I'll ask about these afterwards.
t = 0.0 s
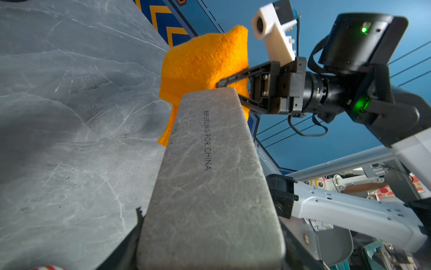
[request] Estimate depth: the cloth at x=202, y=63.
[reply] 7.7 in.
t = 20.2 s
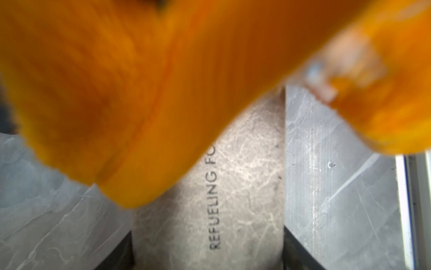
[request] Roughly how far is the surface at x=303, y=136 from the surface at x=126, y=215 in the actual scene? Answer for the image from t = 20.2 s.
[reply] 10.8 in.
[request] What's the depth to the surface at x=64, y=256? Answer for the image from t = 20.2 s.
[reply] 9.1 in.
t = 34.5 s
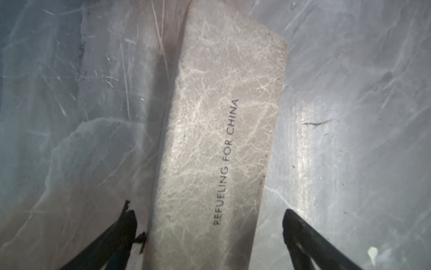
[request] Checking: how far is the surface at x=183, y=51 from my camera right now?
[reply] 3.1 in.
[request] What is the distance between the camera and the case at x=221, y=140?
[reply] 3.3 in.
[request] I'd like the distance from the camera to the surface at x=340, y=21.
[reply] 4.8 in.
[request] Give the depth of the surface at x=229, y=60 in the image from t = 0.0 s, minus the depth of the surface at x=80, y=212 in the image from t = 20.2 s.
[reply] -1.8 in.
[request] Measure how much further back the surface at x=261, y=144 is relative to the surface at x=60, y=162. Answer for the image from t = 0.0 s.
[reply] 19.4 in.
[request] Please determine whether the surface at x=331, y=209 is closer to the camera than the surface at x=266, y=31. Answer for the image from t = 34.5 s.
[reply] No.
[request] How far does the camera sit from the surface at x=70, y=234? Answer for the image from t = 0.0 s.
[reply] 7.5 in.
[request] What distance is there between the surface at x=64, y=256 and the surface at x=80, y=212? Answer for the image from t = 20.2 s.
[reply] 2.5 in.
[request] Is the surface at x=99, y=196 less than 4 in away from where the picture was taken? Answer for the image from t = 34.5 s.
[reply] No.
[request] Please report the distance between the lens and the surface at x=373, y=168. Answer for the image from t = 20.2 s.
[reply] 7.2 in.
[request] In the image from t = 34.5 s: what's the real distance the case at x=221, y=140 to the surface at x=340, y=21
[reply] 5.4 in.
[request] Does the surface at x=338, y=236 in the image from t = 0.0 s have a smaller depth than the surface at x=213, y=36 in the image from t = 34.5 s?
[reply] No.
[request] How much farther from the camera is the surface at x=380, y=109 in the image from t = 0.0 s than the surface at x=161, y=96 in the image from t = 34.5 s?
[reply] 2.0 in.
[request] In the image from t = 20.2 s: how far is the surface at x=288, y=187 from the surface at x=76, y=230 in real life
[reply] 12.7 in.
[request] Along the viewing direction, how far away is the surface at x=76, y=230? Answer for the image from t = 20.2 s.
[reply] 9.2 in.
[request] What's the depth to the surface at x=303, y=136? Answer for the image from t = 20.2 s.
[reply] 7.9 in.
